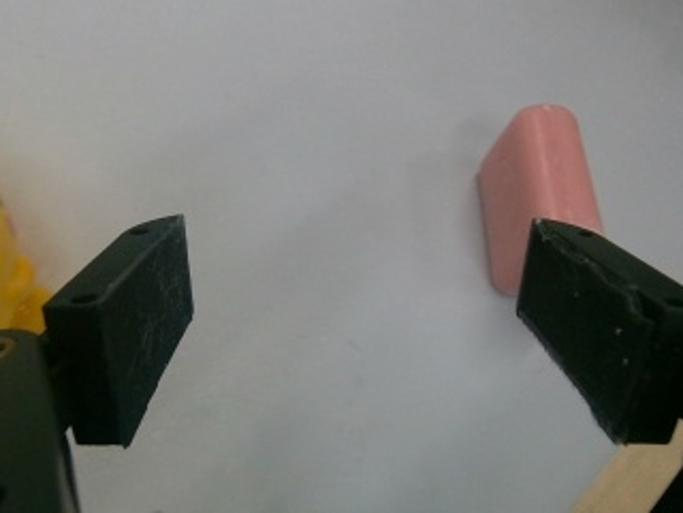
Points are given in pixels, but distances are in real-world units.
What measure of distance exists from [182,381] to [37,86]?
0.594 feet

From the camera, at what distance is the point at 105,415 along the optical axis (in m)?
0.074

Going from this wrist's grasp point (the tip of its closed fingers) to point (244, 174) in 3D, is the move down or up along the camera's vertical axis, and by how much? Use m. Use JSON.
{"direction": "up", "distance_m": 0.038}

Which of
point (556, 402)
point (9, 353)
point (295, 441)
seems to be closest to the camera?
point (9, 353)

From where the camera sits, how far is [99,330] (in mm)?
70

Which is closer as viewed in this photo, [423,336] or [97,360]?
[97,360]

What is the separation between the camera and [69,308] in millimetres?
69

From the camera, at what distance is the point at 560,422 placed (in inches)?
8.19

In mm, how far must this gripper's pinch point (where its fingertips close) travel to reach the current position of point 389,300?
117

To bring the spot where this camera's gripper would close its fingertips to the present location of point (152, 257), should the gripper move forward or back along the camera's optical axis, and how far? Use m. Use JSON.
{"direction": "back", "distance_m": 0.021}

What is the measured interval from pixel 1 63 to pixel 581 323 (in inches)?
12.00

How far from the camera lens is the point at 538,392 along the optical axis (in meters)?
0.212

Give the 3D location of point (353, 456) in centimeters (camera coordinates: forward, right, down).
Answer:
(19.1, 0.5, 8.2)

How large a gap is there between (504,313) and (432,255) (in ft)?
0.145

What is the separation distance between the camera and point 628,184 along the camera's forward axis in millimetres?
269

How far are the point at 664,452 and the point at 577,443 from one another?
38mm

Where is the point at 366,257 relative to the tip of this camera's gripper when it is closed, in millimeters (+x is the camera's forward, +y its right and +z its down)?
(120, 11, 5)

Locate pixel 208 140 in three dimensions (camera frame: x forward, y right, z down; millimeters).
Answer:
(244, -71, -62)

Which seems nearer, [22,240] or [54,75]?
[22,240]

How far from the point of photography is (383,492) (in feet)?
0.612

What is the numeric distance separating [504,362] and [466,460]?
1.88 inches

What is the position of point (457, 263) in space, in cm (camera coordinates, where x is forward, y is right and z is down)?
(23.3, 5.8, 0.4)

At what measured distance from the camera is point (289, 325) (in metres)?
0.209

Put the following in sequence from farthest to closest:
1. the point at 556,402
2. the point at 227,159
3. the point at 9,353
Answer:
1. the point at 227,159
2. the point at 556,402
3. the point at 9,353

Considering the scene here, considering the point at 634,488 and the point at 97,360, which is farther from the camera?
the point at 634,488

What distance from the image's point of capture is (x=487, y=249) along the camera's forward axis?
0.236 meters

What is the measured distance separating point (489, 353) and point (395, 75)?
0.169 metres
